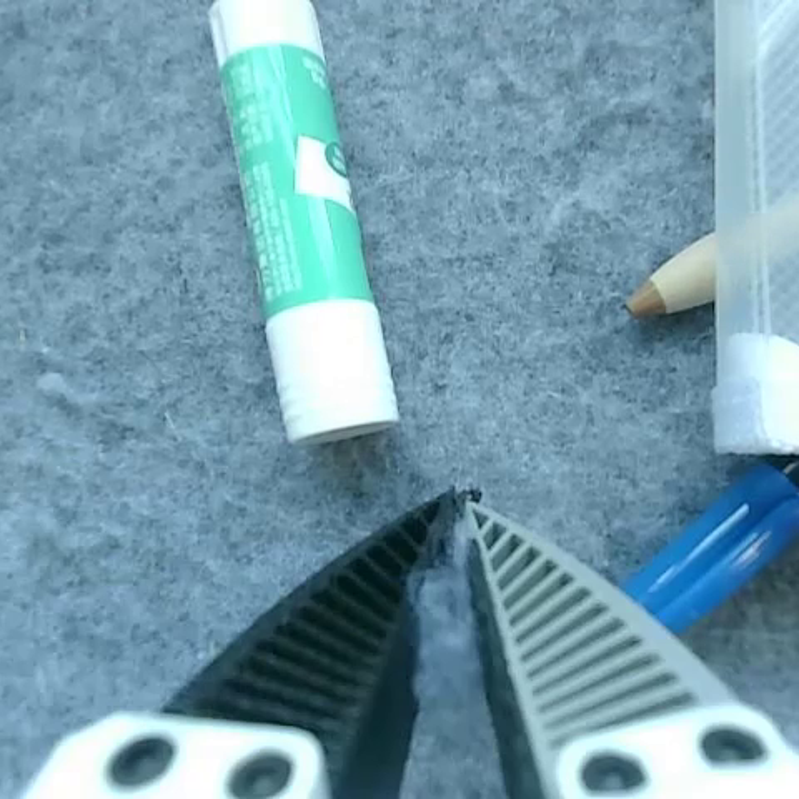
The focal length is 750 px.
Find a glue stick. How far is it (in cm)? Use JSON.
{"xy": [322, 317], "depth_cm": 12.9}
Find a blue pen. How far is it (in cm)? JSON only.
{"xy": [758, 516], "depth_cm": 12.5}
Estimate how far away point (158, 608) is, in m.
0.145
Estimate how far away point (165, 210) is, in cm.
15.2
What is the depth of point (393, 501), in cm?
14.1
